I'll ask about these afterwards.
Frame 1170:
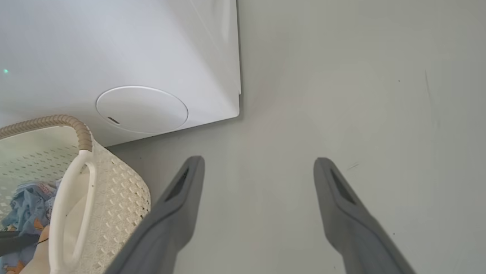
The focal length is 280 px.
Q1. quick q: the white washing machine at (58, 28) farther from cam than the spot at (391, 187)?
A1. no

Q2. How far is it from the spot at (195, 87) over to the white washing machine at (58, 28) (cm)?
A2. 13

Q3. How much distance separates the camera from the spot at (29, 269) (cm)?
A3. 30

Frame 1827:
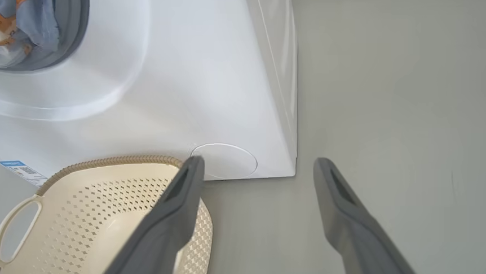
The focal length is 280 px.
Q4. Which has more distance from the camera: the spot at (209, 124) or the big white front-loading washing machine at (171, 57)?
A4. spot at (209, 124)

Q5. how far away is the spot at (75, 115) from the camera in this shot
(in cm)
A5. 39

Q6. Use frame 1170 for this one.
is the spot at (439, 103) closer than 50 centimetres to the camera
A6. yes

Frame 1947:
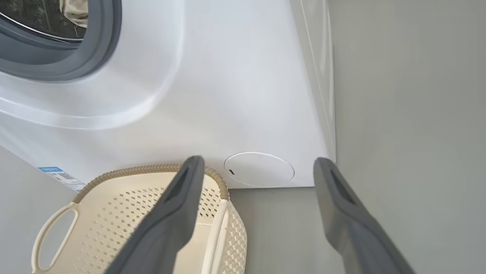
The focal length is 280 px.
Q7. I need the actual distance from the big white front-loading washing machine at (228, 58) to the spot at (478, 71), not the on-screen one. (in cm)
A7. 48

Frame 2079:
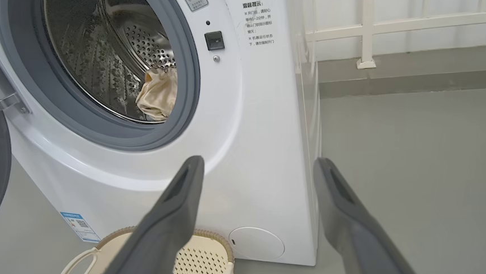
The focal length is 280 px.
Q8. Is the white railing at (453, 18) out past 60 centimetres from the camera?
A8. yes

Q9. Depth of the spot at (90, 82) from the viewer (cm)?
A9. 54

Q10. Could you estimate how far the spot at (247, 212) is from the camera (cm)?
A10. 47

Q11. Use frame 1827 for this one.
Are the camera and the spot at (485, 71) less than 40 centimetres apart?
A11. no

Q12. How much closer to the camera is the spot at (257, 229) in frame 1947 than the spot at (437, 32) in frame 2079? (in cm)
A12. 55

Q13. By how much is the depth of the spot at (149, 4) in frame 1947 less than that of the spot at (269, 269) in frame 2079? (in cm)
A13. 31

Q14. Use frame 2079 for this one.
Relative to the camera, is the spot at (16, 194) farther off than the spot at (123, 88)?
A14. yes

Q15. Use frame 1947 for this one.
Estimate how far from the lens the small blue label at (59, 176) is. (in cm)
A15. 58

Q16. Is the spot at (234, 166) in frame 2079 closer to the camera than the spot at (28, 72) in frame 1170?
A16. no

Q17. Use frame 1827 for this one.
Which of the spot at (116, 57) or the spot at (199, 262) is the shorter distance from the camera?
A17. spot at (116, 57)

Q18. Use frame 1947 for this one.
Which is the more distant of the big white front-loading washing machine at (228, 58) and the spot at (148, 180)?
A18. spot at (148, 180)

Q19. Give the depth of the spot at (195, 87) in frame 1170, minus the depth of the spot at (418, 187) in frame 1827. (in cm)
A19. -10

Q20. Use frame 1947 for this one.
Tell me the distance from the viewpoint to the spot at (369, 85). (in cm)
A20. 53

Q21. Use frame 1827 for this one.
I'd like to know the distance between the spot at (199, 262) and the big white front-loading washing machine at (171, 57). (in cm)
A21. 27

